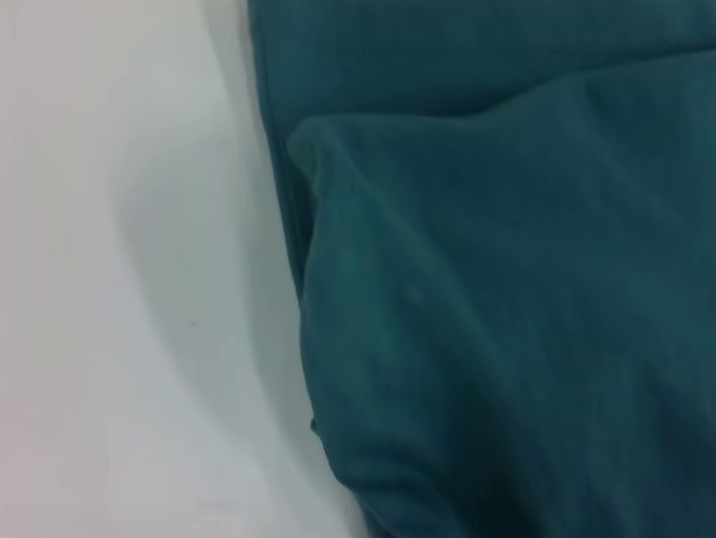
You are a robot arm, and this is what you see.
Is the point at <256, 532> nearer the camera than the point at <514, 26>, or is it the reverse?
The point at <256, 532>.
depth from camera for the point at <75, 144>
21.3cm.
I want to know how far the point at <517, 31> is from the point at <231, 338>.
15.0cm.
